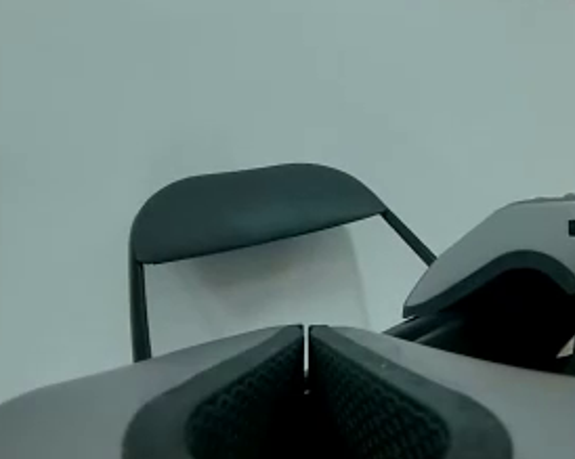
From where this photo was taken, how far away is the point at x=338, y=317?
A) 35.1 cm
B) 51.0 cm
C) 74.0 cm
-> C
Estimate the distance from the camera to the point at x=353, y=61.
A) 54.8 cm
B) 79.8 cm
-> B
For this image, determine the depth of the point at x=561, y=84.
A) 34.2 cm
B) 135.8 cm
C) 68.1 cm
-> B
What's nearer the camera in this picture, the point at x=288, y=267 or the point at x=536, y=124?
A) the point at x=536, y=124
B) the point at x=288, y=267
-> B
